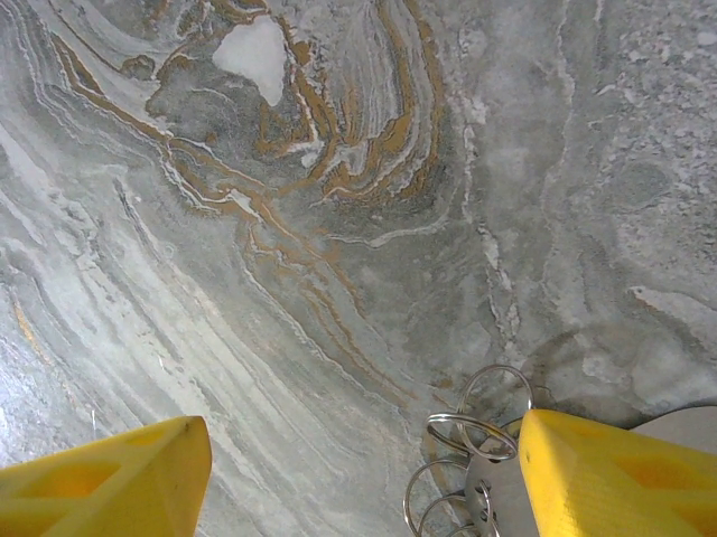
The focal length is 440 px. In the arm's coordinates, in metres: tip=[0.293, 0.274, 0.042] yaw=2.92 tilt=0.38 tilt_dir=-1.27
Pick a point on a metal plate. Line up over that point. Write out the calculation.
Metal plate: at (688, 427)
Going straight down, the gripper lands at: (382, 387)
Error right in the picture ~ 0.075 m
Error up in the picture ~ -0.006 m
Picture right, in the arm's axes = (cos(yaw), sin(yaw)) = (cos(2.92), sin(2.92)) = (-0.976, 0.220)
Picture up, in the arm's axes = (-sin(yaw), cos(yaw)) = (-0.220, -0.976)
Move = error right * picture right + error up * picture up = 0.075 * (-0.976, 0.220) + (-0.006) * (-0.220, -0.976) = (-0.072, 0.022) m
Target = tip + move = (0.293, 0.274) + (-0.072, 0.022) = (0.221, 0.296) m
Distance to move = sqrt((-0.072)**2 + 0.022**2) = 0.075 m
Lined up before the move (within 0.02 m)? 0.075 >= 0.02, so no
